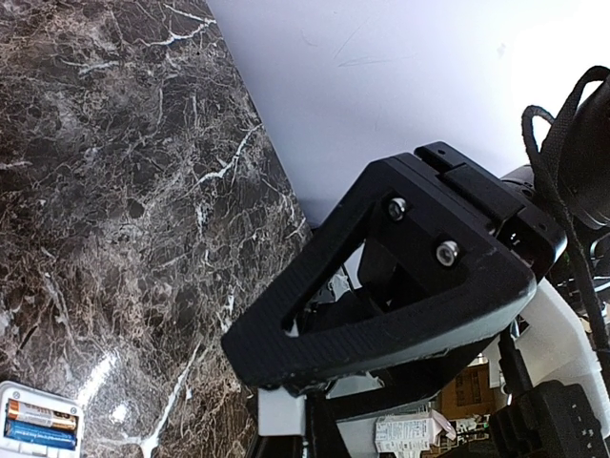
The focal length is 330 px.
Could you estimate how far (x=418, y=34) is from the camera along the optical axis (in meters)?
0.416

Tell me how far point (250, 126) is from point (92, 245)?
0.299 meters

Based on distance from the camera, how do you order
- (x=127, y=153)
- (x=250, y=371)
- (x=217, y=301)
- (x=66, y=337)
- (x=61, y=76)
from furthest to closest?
(x=217, y=301) > (x=127, y=153) > (x=61, y=76) > (x=66, y=337) > (x=250, y=371)

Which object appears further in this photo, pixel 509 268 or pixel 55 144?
pixel 55 144

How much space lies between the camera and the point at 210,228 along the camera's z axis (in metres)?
0.314

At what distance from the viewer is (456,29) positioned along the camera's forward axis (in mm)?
393

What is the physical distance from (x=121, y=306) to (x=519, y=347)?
0.232 metres

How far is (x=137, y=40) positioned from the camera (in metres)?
0.256

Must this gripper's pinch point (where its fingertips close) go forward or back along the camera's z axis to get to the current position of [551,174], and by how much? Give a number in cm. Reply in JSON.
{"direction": "forward", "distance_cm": 2.6}

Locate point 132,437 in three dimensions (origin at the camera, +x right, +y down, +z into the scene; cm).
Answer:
(-11.3, 14.2, 17.4)

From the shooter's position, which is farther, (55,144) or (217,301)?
(217,301)

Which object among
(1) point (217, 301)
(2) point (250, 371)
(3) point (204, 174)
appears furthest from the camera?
(3) point (204, 174)

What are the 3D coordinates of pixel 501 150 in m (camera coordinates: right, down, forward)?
(0.345, -0.135, 0.466)

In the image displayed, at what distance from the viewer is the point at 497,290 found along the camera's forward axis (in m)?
0.067

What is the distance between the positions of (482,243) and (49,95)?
0.258 meters

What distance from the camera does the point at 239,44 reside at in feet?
1.588

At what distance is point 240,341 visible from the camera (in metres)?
0.073

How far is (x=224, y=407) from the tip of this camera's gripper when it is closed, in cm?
21.6

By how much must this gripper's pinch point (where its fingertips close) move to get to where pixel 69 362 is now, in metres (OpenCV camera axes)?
(-0.140, 0.025, 0.061)

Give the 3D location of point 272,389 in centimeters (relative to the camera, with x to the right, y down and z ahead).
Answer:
(-0.6, 3.9, 7.3)

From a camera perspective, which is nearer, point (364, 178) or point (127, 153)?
point (364, 178)

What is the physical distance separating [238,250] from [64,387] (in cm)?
23.0

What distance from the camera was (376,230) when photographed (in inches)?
3.94

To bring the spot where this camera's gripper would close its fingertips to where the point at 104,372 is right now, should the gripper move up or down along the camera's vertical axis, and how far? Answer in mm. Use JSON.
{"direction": "down", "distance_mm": 38}

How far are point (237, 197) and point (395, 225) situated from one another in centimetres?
29.4

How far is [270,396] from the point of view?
0.239 feet

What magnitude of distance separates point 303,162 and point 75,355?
480 mm
